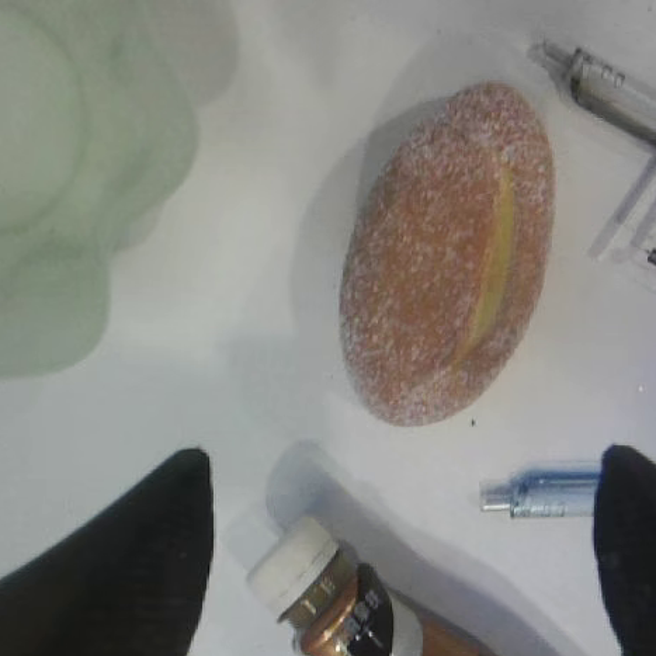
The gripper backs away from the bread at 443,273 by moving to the left.
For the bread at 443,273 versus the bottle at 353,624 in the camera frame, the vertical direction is up.
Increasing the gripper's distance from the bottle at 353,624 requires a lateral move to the right.
